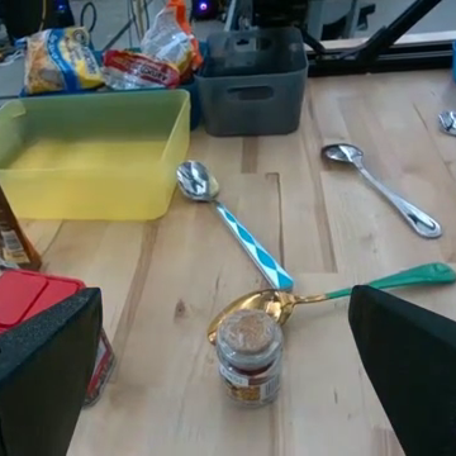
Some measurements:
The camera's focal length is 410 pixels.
If the small brown-filled jar @ (246, 357) and the red-lidded jar @ (17, 299) traded places, would the red-lidded jar @ (17, 299) then be on the left or right of the small brown-filled jar @ (246, 357) in the photo?
(A) left
(B) right
B
If the red-lidded jar @ (17, 299) and the small brown-filled jar @ (246, 357) traded places, would the red-lidded jar @ (17, 299) end up to the right or left of the small brown-filled jar @ (246, 357)?
(A) right
(B) left
A
